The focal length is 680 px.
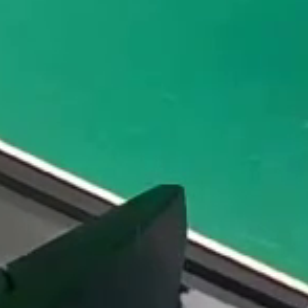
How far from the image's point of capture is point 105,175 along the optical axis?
30.2 centimetres

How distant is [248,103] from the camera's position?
0.889ft

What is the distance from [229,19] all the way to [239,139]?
4.9 cm

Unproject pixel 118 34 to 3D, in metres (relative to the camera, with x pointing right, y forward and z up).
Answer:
(-0.013, 0.278, 0.048)

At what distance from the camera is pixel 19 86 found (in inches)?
11.72

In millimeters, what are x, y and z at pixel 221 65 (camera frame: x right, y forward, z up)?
(27, 270, 35)

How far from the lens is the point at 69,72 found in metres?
0.289

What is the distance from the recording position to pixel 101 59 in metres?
0.283

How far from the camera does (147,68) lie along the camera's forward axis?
27.9 centimetres

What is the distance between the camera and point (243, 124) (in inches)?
10.80

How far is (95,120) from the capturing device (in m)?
0.292

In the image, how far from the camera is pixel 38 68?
0.293 m

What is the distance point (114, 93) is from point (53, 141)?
0.035 m

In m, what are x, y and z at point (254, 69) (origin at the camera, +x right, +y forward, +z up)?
(0.040, 0.266, 0.033)
